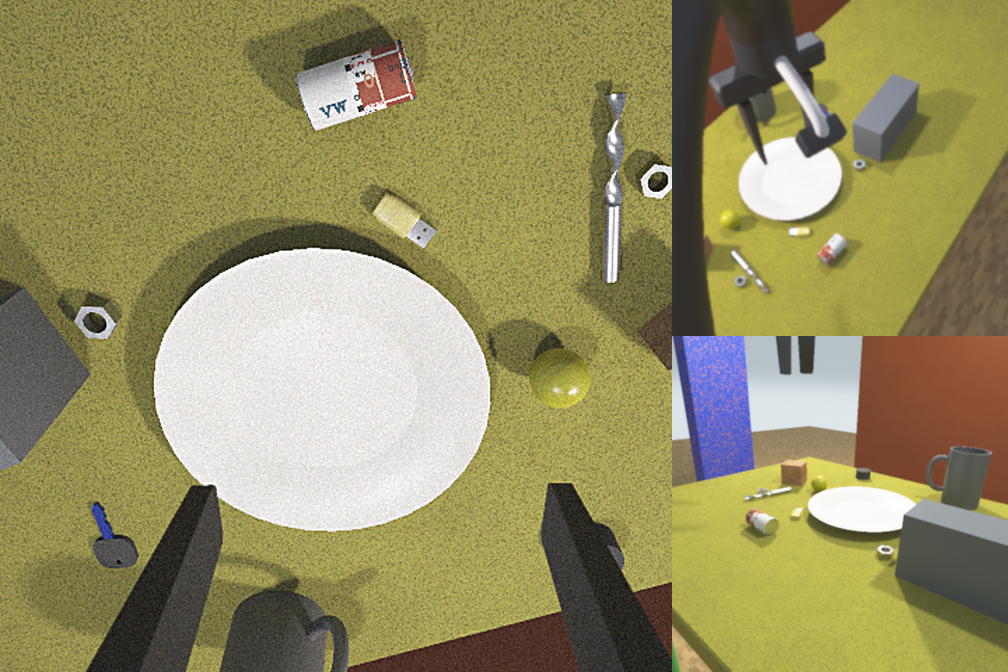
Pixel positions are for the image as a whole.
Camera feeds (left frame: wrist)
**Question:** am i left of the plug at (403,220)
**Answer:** yes

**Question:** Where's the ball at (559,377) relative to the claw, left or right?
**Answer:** Should be right.

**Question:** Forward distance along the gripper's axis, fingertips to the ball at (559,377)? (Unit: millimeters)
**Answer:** 191 millimeters in the pointing direction.

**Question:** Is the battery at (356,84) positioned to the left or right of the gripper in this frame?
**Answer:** Should be left.

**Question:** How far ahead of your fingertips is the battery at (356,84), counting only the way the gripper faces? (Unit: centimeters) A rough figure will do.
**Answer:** 19 centimeters forward.

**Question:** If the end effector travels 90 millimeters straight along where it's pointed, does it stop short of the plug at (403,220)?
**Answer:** yes

